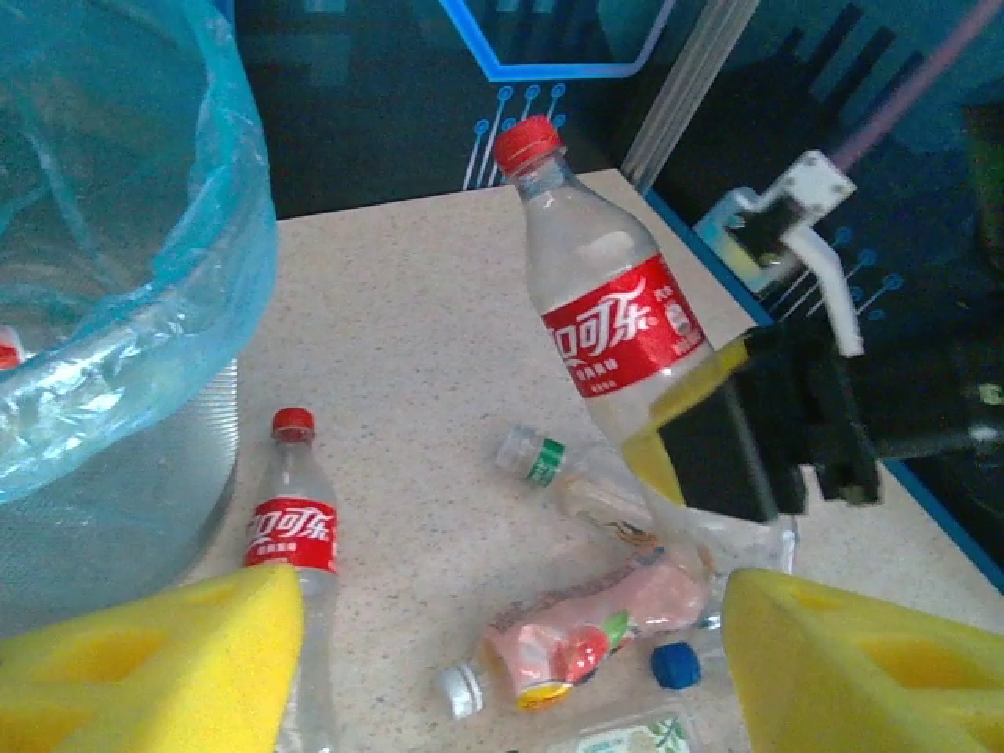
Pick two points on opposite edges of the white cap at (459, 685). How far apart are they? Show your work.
Actual span: about 3.2 cm
Edge pixels: (450, 666), (473, 715)
Apparent span = sqrt((473 - 450)^2 + (715 - 666)^2) = 54 px
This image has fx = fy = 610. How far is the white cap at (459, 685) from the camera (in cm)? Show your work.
Distance = focal length * actual span / apparent span = 610 * 3.2 / 54 = 36.1 cm
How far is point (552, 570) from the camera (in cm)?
48.5
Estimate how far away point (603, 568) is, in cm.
49.9
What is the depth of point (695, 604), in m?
0.444
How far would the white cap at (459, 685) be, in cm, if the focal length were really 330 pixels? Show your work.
Distance = focal length * actual span / apparent span = 330 * 3.2 / 54 = 19.6 cm
